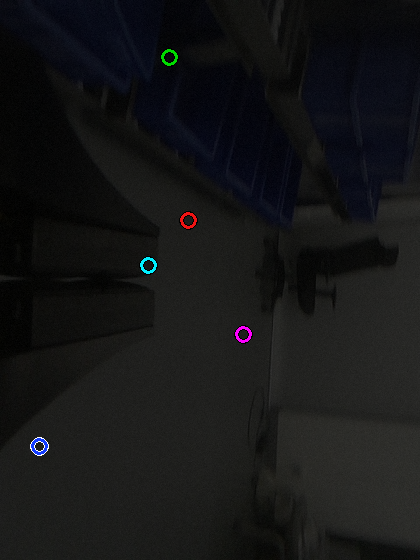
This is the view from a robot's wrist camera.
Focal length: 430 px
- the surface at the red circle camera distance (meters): 2.3
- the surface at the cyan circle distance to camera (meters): 0.1
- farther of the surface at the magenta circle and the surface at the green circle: surface at the magenta circle
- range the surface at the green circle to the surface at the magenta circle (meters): 2.4
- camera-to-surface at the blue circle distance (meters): 1.4
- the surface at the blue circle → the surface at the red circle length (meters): 1.3
